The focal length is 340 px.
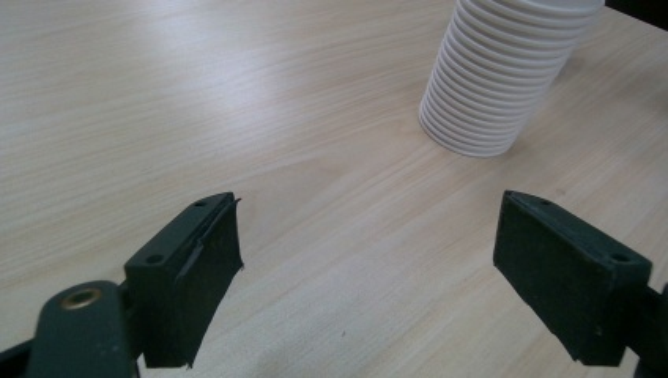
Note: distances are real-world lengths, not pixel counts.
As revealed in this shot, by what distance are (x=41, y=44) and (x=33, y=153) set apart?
0.431 ft

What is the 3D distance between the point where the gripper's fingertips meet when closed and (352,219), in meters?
0.082

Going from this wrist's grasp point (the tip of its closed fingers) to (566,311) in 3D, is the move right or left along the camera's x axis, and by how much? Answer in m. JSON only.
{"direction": "right", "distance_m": 0.040}

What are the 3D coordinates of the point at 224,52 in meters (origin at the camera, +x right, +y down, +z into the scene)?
(-0.094, -0.118, 0.293)

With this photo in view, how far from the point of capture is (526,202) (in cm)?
8.9

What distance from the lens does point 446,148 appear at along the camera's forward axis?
0.242 m

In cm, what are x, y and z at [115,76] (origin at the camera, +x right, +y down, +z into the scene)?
(-16.6, -8.6, 25.7)

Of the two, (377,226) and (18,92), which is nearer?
(377,226)

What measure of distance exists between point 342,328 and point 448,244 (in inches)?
3.01

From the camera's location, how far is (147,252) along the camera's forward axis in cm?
6.8

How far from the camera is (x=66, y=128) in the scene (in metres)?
0.217

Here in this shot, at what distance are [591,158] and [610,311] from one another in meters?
0.241

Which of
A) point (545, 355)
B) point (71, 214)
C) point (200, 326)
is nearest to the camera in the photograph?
point (200, 326)

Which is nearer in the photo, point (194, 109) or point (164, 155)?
point (164, 155)

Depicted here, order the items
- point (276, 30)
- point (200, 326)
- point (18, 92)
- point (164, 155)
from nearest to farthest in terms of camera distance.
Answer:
1. point (200, 326)
2. point (164, 155)
3. point (18, 92)
4. point (276, 30)

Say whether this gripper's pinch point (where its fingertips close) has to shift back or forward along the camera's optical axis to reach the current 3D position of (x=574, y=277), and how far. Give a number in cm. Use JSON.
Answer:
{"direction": "back", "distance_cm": 4.3}

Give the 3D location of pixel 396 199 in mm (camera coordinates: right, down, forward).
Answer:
(37, 6, 207)

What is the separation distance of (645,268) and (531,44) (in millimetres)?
154

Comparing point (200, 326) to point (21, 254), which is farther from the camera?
point (21, 254)

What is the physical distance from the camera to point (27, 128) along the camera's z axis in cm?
21.4

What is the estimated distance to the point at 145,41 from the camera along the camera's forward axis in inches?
11.50

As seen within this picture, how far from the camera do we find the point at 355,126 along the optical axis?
0.248 meters

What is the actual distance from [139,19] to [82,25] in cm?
4.6

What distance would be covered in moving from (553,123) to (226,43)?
0.287 metres

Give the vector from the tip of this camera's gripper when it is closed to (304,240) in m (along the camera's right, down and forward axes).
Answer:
(-0.025, 0.020, 0.069)

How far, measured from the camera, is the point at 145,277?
6.4cm

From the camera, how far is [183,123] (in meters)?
0.231
